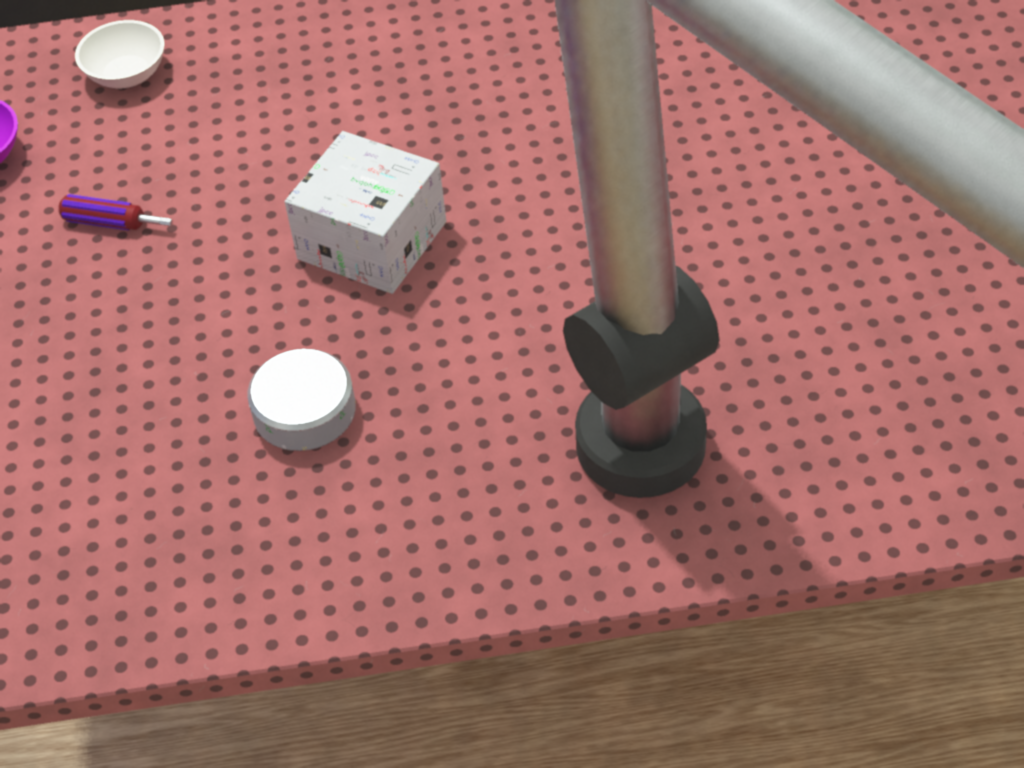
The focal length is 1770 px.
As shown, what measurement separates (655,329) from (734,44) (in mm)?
309

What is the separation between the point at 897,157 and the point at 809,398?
495mm

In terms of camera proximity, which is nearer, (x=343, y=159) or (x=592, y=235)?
(x=592, y=235)

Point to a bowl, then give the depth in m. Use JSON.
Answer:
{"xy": [120, 53], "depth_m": 1.756}

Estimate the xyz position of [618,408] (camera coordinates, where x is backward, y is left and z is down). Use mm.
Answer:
(-1304, -78, 18)

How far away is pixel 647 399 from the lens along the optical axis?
4.346ft

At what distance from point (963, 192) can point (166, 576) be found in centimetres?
70.5

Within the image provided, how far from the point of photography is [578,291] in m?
1.531

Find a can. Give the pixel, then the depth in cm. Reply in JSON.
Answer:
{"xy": [301, 399], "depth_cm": 142.7}

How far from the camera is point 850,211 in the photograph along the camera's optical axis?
1572 mm

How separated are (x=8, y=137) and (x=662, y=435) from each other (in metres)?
0.723

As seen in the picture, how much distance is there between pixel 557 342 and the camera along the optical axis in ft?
4.908

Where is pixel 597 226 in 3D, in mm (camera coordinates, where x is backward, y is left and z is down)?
(-1211, -58, -108)

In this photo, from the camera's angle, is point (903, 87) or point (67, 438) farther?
point (67, 438)

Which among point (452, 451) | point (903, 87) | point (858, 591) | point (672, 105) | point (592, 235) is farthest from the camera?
point (672, 105)

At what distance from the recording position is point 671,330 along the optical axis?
1280 millimetres

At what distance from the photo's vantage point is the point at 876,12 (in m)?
1.739

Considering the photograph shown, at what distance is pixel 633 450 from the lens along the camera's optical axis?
4.511 ft

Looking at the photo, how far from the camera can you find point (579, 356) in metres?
1.318
